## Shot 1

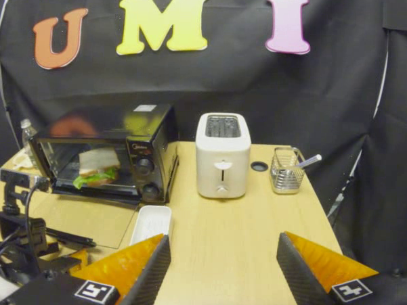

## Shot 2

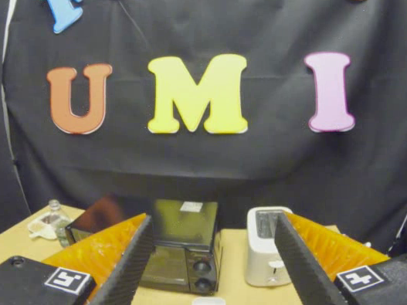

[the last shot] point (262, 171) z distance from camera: 83.9 cm
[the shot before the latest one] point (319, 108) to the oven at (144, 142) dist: 69.0 cm
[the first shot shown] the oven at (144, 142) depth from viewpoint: 41.9 cm
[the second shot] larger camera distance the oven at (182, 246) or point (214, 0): point (214, 0)
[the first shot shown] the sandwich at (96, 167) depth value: 52.9 cm
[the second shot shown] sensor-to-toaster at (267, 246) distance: 49.0 cm
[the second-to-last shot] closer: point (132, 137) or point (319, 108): point (132, 137)
